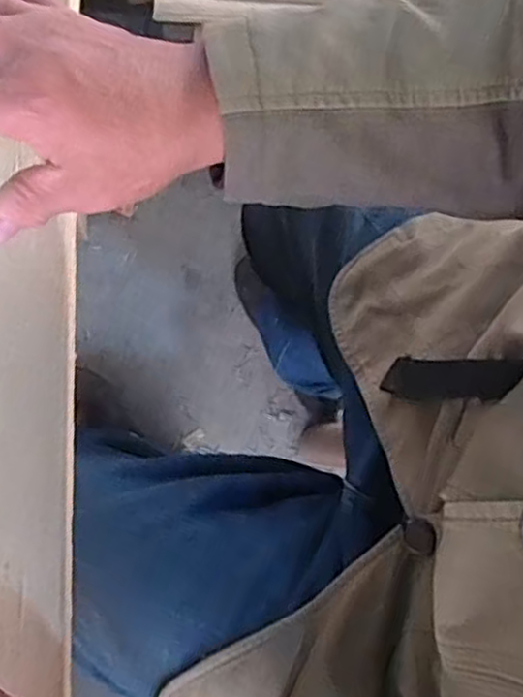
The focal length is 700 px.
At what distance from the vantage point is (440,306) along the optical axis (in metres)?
0.498

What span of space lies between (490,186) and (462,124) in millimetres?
40

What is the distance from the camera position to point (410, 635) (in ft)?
1.299

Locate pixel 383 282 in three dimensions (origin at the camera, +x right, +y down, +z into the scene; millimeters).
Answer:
(90, -51, 532)

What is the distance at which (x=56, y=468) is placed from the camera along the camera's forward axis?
1.413 ft

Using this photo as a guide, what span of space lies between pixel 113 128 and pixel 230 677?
0.335 m

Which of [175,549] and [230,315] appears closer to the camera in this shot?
[175,549]

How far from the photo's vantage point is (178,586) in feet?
1.556

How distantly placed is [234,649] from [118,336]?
661mm

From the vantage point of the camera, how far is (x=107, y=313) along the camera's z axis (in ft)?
3.446

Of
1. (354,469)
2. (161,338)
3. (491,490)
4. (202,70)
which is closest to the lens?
(491,490)

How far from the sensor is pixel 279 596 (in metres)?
0.453

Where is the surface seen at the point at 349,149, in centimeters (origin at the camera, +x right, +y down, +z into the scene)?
(4.0, -9.4, 33.0)

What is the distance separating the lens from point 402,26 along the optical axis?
316mm

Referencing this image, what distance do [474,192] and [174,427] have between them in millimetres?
730

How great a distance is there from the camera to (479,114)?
0.320 m

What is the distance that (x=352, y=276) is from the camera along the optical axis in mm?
545

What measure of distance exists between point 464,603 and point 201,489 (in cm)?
27.1

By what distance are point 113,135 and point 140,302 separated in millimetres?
773

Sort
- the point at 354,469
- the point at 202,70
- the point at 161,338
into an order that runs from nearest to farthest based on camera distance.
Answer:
the point at 202,70
the point at 354,469
the point at 161,338

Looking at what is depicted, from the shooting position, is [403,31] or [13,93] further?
[403,31]

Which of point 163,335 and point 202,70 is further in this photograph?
point 163,335

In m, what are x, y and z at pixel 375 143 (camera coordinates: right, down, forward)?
(0.052, -0.096, 0.328)
